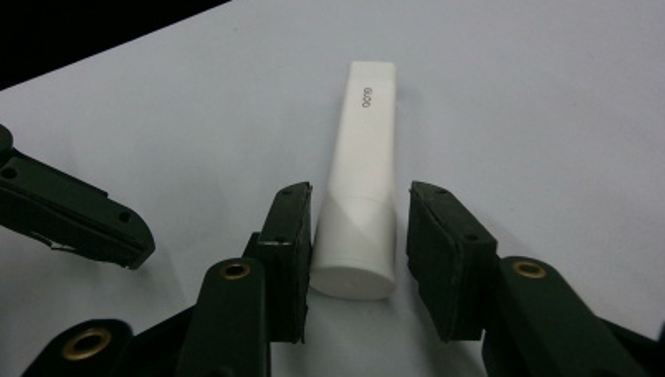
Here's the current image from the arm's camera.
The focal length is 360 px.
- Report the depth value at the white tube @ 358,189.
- 105 mm
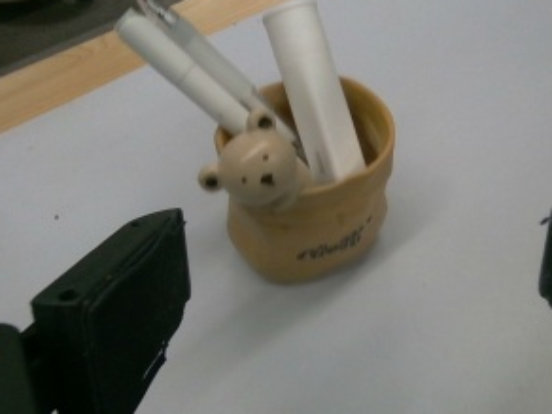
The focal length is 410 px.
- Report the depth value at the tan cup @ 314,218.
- 169 mm
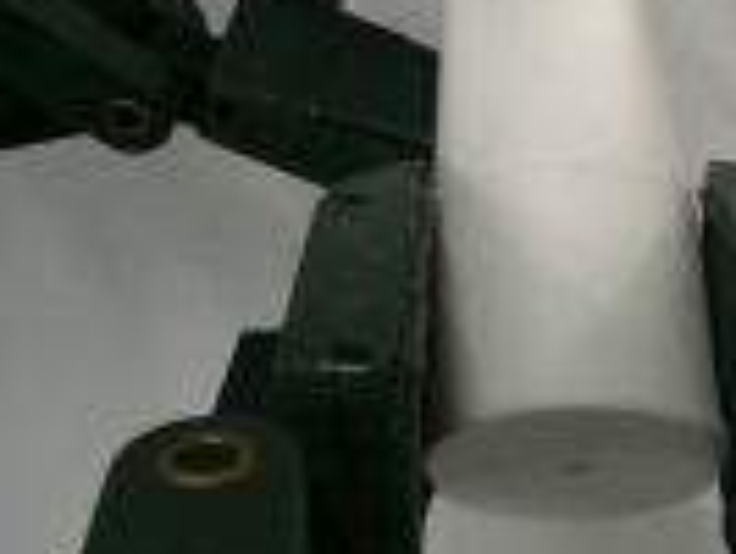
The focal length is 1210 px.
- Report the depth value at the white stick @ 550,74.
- 86 mm
